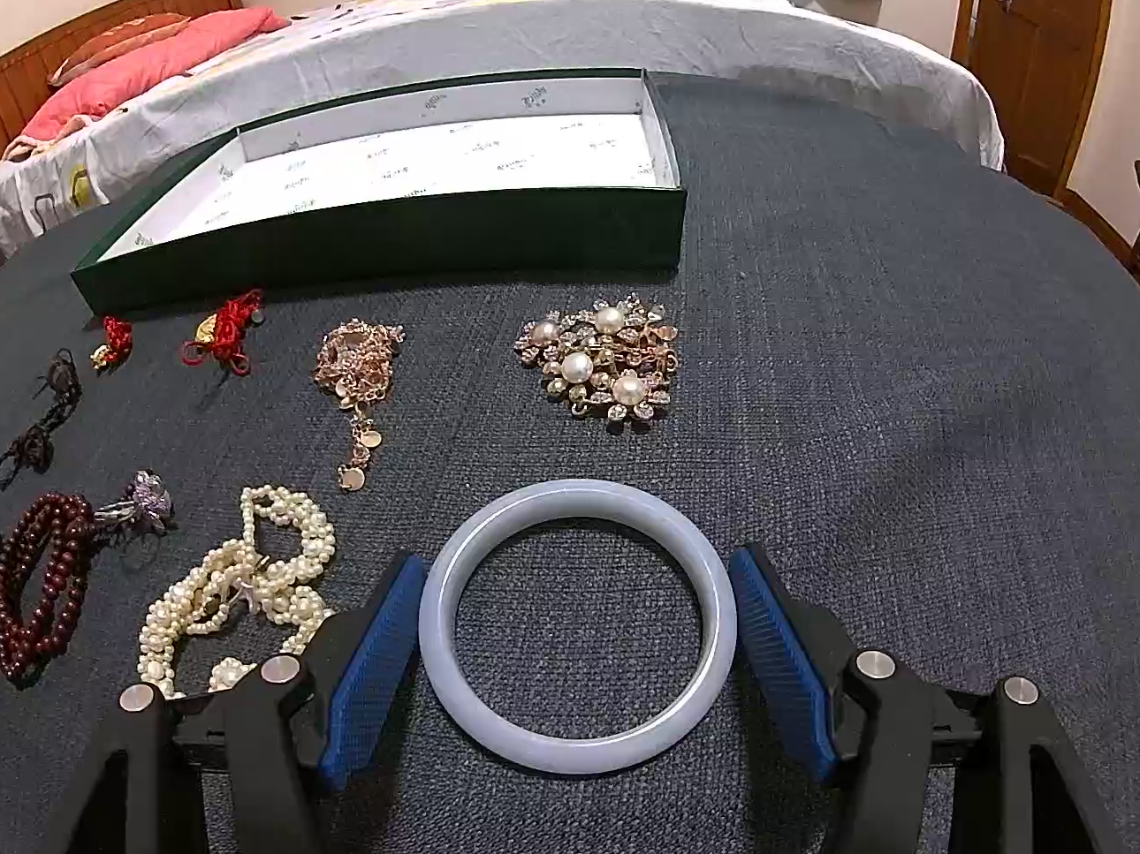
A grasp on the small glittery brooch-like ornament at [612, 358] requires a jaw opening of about 4.1 centimetres.
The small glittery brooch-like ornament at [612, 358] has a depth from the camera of 15.9 centimetres.
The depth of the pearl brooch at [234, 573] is 11.4 centimetres.
